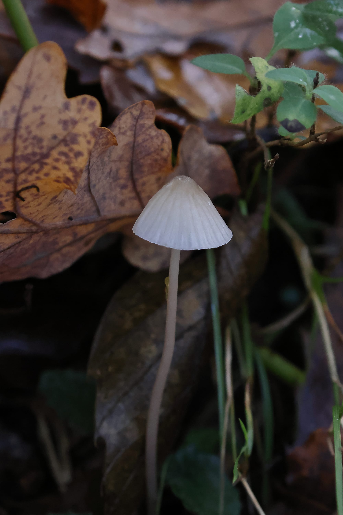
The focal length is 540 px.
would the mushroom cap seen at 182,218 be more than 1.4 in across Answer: No
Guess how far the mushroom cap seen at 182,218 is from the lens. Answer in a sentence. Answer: The estimated depth of the mushroom cap seen at 182,218 from the camera is 4.2 in.
